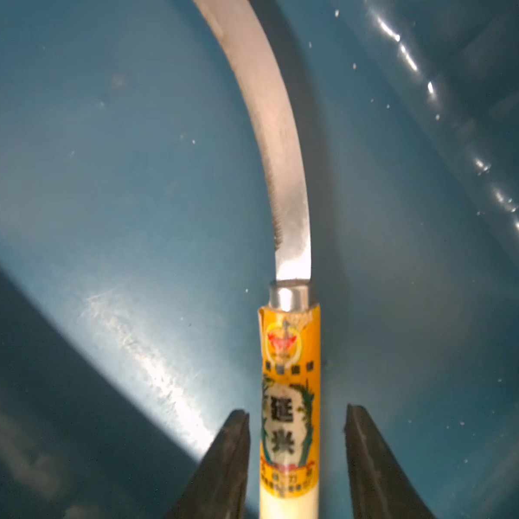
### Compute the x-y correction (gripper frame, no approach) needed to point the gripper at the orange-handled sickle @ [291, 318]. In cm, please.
left by 0.3, then up by 2.5

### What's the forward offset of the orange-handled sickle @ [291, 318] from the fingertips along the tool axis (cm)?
2.0

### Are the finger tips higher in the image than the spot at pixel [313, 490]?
yes

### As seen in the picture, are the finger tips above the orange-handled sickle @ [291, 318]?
no

